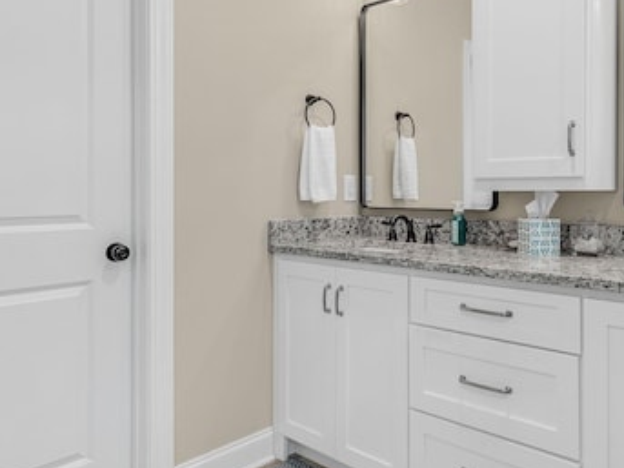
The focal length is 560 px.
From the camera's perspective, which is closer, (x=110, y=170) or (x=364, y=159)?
(x=110, y=170)

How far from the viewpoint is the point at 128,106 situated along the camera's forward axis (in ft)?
6.82

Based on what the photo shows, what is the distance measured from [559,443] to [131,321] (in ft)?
4.87

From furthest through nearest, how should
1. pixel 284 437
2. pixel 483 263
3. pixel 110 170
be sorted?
1. pixel 284 437
2. pixel 110 170
3. pixel 483 263

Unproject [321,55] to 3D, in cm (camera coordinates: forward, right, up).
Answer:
(254, 5, 82)

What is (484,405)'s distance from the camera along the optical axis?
165 cm

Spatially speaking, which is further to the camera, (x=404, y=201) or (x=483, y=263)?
(x=404, y=201)

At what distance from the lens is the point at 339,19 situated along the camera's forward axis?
103 inches

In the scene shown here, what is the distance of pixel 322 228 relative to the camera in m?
2.60

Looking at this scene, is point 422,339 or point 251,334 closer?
point 422,339

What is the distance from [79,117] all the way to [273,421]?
1406mm

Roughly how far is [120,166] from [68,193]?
0.19m

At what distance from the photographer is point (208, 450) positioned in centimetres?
229

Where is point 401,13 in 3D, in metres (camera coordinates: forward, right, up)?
(2.51, 0.42, 1.03)

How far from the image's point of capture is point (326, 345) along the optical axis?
7.12ft

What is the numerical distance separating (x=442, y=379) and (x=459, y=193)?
87cm

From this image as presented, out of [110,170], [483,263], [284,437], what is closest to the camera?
[483,263]

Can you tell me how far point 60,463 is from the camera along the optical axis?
6.70 feet

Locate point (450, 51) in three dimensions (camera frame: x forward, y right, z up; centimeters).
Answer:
(230, 60, 79)

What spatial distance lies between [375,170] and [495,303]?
119cm

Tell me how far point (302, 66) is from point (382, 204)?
28.8 inches

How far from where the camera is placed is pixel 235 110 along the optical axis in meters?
2.28

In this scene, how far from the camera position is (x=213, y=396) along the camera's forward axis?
2.29 metres
